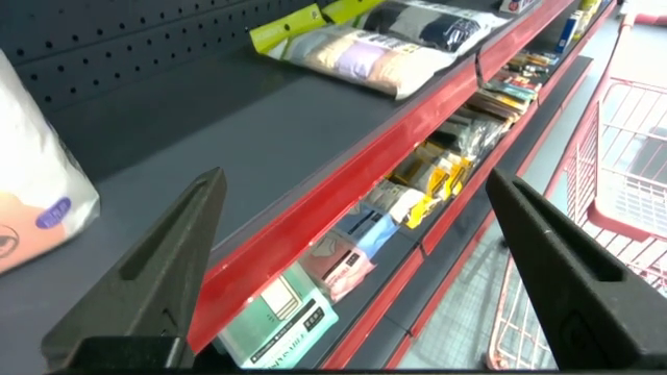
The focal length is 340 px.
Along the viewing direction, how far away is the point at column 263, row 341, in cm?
around 54.5 centimeters
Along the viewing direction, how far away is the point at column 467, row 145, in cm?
around 92.1 centimeters
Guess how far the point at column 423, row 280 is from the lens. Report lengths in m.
around 1.123 meters
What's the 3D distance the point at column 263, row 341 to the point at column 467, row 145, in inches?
around 28.0 inches
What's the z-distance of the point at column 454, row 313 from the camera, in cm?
around 116.8 centimeters
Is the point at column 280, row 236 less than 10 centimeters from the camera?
no
